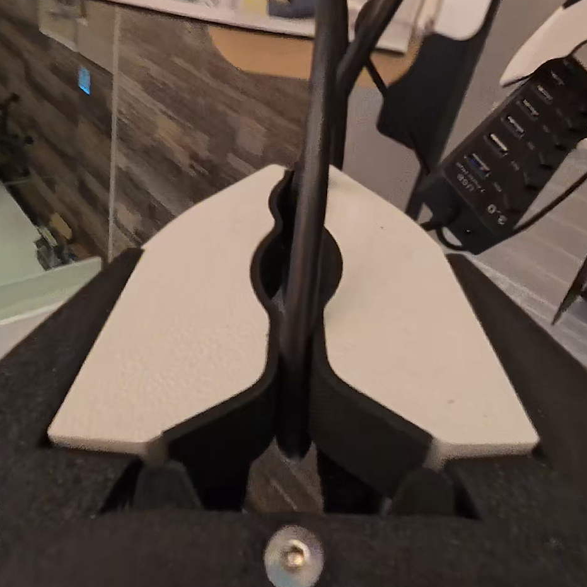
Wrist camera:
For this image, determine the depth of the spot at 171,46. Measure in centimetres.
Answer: 225.2 centimetres from the camera.
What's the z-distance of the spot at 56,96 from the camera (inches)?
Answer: I'd estimate 135.6 inches.
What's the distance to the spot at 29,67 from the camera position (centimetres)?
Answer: It's roughly 365.6 centimetres from the lens.
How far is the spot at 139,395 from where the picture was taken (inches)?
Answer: It's roughly 2.9 inches from the lens.
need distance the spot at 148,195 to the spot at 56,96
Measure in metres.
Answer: Estimated: 1.343 metres.
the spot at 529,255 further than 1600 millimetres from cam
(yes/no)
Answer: no
